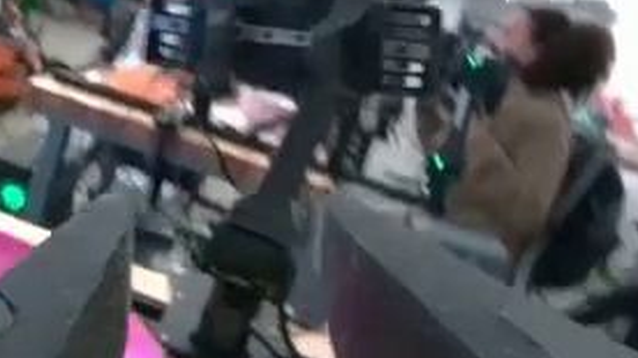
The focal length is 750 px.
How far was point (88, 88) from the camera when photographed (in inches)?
76.10

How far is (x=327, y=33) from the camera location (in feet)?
1.483

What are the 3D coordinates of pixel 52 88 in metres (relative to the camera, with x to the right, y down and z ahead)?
(-0.678, -0.225, 1.812)

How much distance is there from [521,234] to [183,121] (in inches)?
39.80

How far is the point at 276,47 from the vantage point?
0.474 m

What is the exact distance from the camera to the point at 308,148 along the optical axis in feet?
2.543

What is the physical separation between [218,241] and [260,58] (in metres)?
0.315

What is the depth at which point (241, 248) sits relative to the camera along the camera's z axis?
0.753 metres

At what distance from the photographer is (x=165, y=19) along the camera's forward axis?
1.583 ft

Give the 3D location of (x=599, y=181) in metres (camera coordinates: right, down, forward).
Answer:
(0.826, -0.003, 2.481)

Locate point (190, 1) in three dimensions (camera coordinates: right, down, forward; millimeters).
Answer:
(-83, -116, 476)

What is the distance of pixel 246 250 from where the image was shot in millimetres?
753

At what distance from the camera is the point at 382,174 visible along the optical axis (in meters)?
2.204

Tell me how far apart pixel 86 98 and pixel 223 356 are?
1263 millimetres

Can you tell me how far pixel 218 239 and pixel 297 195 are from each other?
97mm

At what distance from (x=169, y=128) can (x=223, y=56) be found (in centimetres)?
144.7

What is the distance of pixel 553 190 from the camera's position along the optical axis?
2.272m
